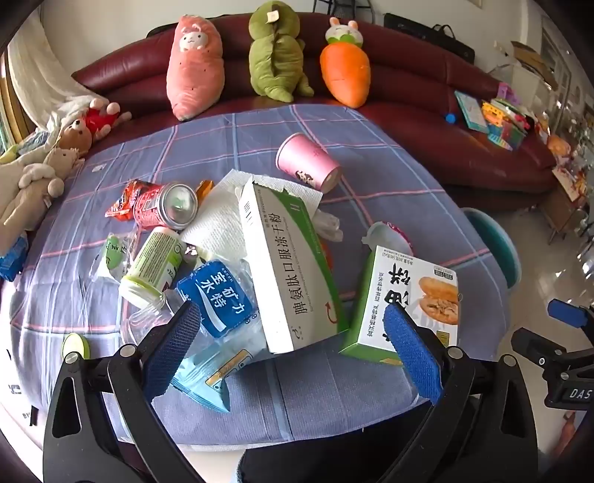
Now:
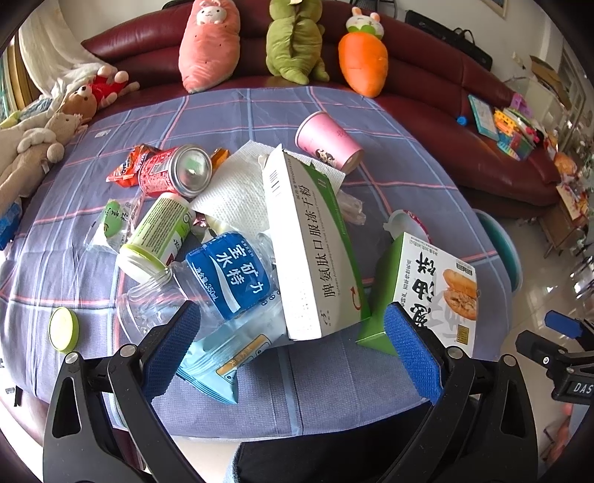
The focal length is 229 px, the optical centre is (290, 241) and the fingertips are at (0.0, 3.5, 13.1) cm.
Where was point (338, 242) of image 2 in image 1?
[311, 261]
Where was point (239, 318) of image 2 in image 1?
[227, 336]
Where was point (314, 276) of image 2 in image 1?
[284, 296]
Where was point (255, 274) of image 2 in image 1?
[236, 297]
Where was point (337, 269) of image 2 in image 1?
[309, 287]
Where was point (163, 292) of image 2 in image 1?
[158, 317]
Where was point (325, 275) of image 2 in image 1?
[296, 294]
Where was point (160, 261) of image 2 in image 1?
[156, 289]
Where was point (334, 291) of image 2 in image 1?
[306, 308]
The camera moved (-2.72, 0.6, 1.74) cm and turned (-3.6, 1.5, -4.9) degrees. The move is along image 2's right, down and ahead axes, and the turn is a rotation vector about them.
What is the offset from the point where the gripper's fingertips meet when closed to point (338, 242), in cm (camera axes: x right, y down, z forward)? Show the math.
Same point in image 1: (311, 261)
Lens distortion: small
Corrected for the turn = (311, 261) rotated by (3.6, -1.5, 4.9) degrees = (304, 248)
Parallax in x = 304 − 338 = -34 px
Pixels from centre = 304 − 290 = 14 px
Depth = (focal length × move right − pixels from centre × move ahead) / parallax = (229 × (-2.72) − 14 × 1.74) / (-34) = (-622.88 − 24.36) / (-34) = -647.24 / (-34) = 19.0 cm
Right of the camera = (x − centre x) × depth / focal length = (338 − 290) × 19.0 / 229 = 4.0 cm
Down from the camera = (y − centre y) × depth / focal length = (242 − 241) × 19.0 / 229 = 0.1 cm
From the fingertips = (right, down, depth) − fingertips = (4.0, 0.1, 19.0) − (0.0, 3.5, 13.1) = (4.0, -3.4, 5.9) cm
Between the fingers? no
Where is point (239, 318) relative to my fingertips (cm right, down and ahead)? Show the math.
Same point in image 1: (227, 336)
Lens distortion: too large to triangulate
Estimated depth ≈ 16.0 cm
Right of the camera ≈ -3.8 cm
Down from the camera ≈ 5.7 cm
From the fingertips = (right, down, depth) − fingertips = (-3.8, 5.7, 16.0) − (0.0, 3.5, 13.1) = (-3.8, 2.2, 2.9) cm
Between the fingers? no
